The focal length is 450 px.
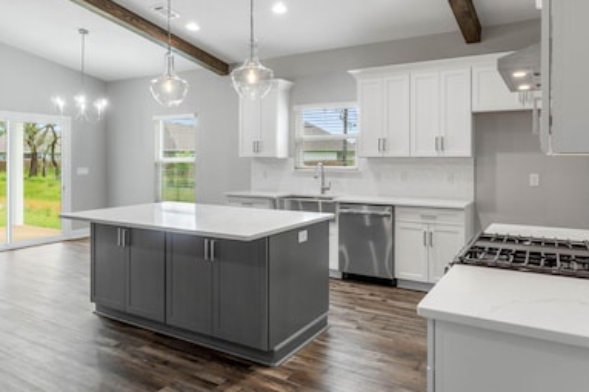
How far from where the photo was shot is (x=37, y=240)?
280 inches

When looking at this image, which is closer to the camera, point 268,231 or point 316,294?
point 268,231

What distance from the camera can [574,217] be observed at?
469cm

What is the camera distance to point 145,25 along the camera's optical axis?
16.9 feet

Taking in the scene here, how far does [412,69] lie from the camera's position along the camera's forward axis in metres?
4.88

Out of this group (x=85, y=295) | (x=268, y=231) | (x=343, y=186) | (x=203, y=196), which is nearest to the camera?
(x=268, y=231)

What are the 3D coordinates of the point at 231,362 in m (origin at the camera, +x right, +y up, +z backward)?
(-0.44, -1.11, -3.17)

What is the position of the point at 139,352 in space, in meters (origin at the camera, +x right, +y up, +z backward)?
(-1.12, -1.10, -3.27)

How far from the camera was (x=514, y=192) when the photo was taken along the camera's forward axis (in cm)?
489

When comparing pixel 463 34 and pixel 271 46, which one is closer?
pixel 463 34

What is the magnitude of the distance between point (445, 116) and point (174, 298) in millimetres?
3260

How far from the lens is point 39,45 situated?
638cm

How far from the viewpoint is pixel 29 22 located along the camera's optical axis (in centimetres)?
551

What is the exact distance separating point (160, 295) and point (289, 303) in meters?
1.02

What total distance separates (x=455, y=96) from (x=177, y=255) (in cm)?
323

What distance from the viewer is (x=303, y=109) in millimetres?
6079

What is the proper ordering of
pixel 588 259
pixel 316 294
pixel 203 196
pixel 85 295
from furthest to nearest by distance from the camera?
pixel 203 196 > pixel 85 295 > pixel 316 294 > pixel 588 259

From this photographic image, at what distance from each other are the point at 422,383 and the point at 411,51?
3.71 meters

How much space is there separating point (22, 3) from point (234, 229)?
14.1 ft

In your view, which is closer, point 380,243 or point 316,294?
point 316,294

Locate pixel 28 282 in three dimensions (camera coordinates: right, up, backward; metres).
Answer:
(-3.02, -0.96, -5.05)

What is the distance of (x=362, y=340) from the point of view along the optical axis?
3.57m

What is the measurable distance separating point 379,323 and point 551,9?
123 inches
